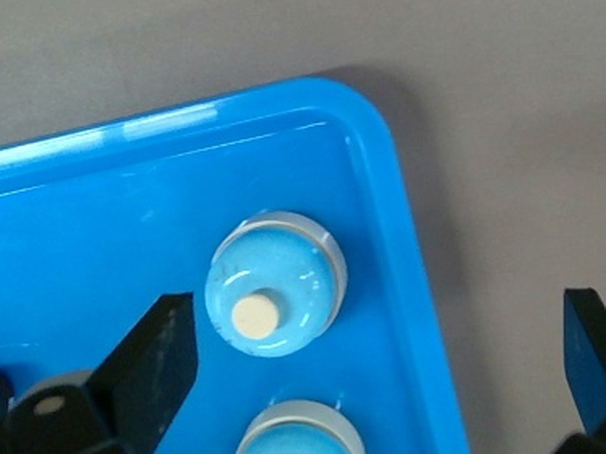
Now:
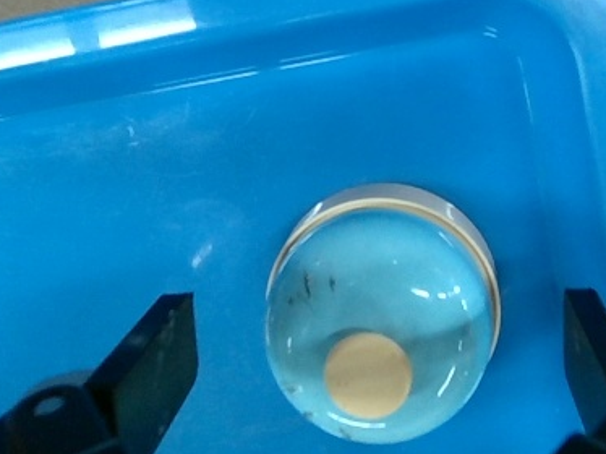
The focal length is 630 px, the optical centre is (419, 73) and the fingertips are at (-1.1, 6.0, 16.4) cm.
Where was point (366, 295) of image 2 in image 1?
[255, 274]
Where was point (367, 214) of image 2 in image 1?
[260, 231]
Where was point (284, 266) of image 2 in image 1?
[215, 261]
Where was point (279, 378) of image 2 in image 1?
[214, 323]
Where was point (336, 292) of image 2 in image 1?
[239, 274]
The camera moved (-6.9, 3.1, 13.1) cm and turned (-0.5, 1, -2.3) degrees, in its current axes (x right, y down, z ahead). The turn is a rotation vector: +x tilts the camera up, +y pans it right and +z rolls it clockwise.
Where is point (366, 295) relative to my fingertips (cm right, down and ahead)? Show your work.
In image 1: (255, 274)
Lens distortion: small
Corrected for the turn = (255, 274) rotated by (0.5, -1, 2.3) degrees = (236, 262)
Shift in x = 236 − 366 = -130 px
Pixels from centre = 236 − 419 = -183 px
Depth = (focal length × move right − pixels from centre × move ahead) / shift = (630 × (-6.9) − (-183) × 13.1) / (-130) = (-4347 − (-2397.3)) / (-130) = -1949.7 / (-130) = 15.0 cm
Right of the camera = (x − centre x) × depth / focal length = (366 − 419) × 15.0 / 630 = -1.3 cm
Down from the camera = (y − centre y) × depth / focal length = (295 − 73) × 15.0 / 630 = 5.3 cm
From the fingertips = (right, down, depth) − fingertips = (-1.3, 5.3, 15.0) − (-1.1, 6.0, 16.4) = (-0.2, -0.7, -1.4) cm
Is that point where the fingertips would close? yes
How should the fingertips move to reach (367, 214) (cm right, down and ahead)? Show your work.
In image 1: (260, 231)
Lens distortion: small
Corrected for the turn = (260, 231) rotated by (0.5, -1, 2.3) degrees = (242, 219)
Shift in x = 242 − 367 = -125 px
Pixels from centre = 242 − 419 = -177 px
Depth = (focal length × move right − pixels from centre × move ahead) / shift = (630 × (-6.9) − (-177) × 13.1) / (-125) = (-4347 − (-2318.7)) / (-125) = -2028.3 / (-125) = 16.2 cm
Right of the camera = (x − centre x) × depth / focal length = (367 − 419) × 16.2 / 630 = -1.3 cm
Down from the camera = (y − centre y) × depth / focal length = (214 − 73) × 16.2 / 630 = 3.6 cm
From the fingertips = (right, down, depth) − fingertips = (-1.3, 3.6, 16.2) − (-1.1, 6.0, 16.4) = (-0.2, -2.4, -0.2) cm
Is that point where the fingertips would close? no
